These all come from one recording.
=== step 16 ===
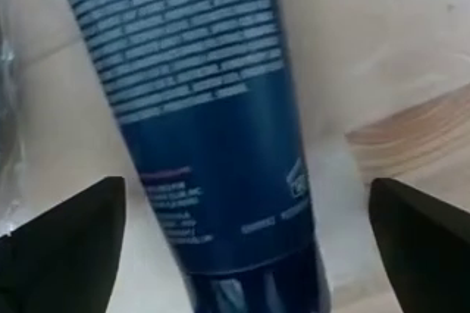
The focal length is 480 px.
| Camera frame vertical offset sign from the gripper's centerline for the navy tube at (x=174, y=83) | Up |
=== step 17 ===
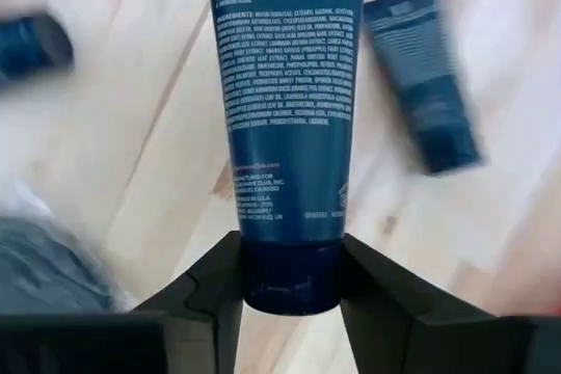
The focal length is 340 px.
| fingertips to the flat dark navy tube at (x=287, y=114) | 5 cm |
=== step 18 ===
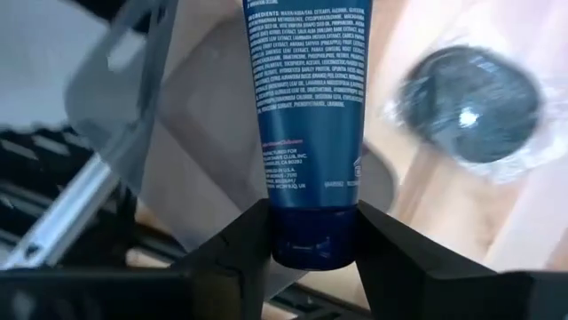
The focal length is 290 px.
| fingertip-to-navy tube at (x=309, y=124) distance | 4 cm |
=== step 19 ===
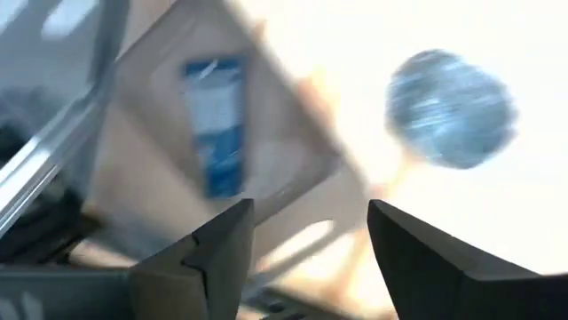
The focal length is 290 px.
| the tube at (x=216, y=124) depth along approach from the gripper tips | 12 cm |
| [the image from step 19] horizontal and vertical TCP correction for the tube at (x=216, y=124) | Left by 6 cm, up by 1 cm |
